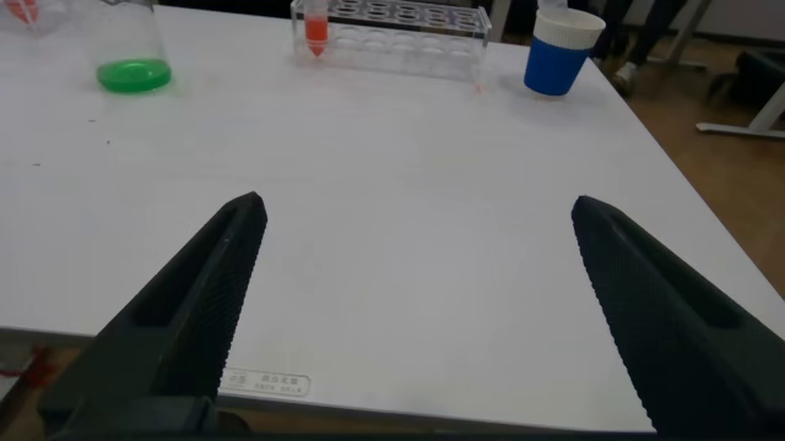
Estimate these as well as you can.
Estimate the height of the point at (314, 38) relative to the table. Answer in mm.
Roughly 35 mm.
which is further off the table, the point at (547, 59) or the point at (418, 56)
The point at (547, 59).
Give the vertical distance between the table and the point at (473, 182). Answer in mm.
Roughly 0 mm.
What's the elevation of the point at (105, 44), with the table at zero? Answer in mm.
Roughly 51 mm.
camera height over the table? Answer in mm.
Roughly 218 mm.
